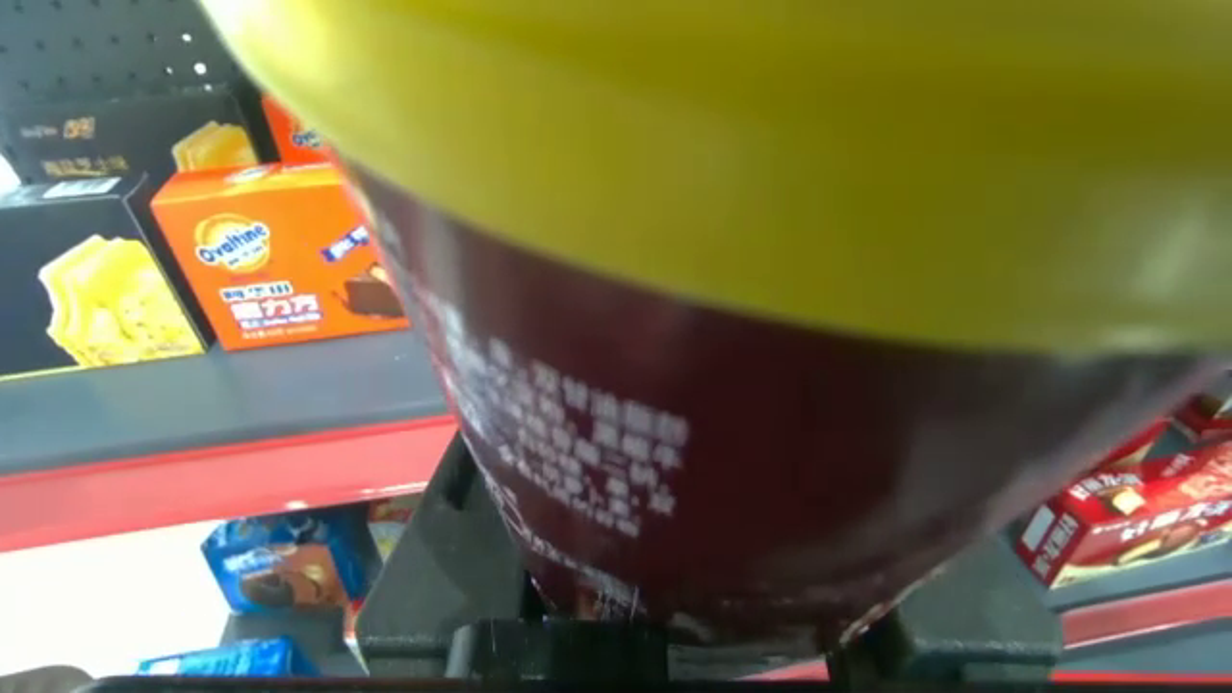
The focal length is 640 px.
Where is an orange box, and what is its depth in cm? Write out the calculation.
Position in the image: (262, 224)
Endpoints: (266, 166), (290, 341)
Apparent span = sqrt((290 - 266)^2 + (341 - 166)^2) = 177 px
Physical span ≈ 10.1 cm
Depth = focal length * physical span / apparent span = 640 * 10.1 / 177 = 36.5 cm
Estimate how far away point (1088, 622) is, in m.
0.694
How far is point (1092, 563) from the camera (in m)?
0.683
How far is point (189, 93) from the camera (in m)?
0.441
